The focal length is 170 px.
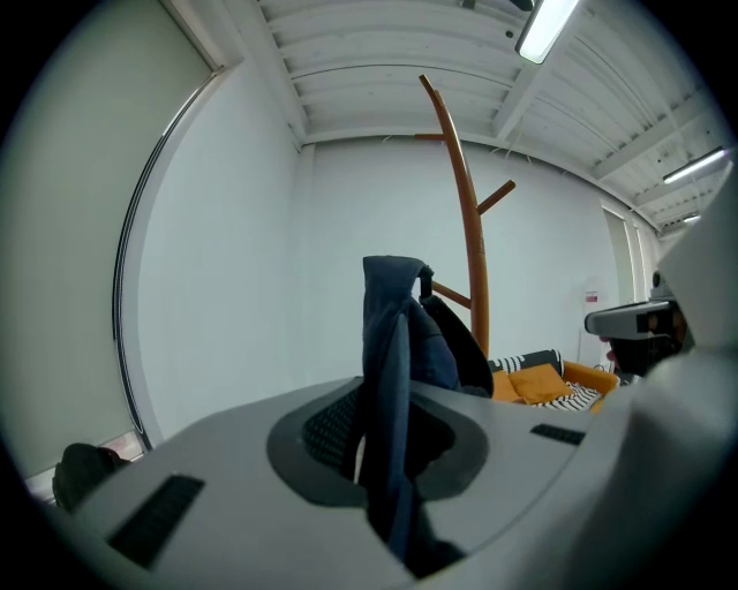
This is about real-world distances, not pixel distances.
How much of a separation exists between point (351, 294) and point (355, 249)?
310 millimetres

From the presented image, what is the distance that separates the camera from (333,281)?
1.153m

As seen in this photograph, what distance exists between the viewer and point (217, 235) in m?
0.532

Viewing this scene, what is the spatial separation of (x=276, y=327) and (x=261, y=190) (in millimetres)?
781

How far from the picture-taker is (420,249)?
116.0cm

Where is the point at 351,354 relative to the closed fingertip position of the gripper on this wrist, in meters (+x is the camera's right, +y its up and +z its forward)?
(-0.133, -0.345, 1.027)

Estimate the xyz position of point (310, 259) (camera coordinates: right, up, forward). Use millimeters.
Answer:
(-407, 249, 1155)

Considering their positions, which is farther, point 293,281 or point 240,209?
point 293,281

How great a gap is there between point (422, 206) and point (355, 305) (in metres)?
0.869

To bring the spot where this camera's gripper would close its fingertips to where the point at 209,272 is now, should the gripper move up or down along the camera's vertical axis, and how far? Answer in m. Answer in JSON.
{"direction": "up", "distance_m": 0.139}

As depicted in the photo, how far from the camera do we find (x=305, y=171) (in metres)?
1.146

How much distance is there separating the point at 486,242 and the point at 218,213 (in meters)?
1.600

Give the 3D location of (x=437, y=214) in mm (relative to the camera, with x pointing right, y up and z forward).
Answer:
(499, 594, 1161)

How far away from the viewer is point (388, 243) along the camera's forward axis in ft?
3.820

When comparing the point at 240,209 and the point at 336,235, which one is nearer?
the point at 240,209

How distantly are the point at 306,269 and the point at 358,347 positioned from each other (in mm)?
644

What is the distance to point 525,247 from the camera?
1.119 meters

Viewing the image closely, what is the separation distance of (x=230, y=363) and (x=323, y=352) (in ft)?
2.062

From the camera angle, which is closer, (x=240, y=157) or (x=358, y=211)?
(x=240, y=157)

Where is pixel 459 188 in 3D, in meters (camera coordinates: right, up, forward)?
(0.165, 0.198, 0.270)

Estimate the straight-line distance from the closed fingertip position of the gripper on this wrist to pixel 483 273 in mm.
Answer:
249

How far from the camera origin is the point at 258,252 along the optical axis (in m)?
0.797

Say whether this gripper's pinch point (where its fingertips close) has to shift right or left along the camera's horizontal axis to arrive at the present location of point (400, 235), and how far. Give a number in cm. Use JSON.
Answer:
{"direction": "right", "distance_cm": 20.9}

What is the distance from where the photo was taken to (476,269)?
260 mm

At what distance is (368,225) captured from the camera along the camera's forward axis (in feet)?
3.836
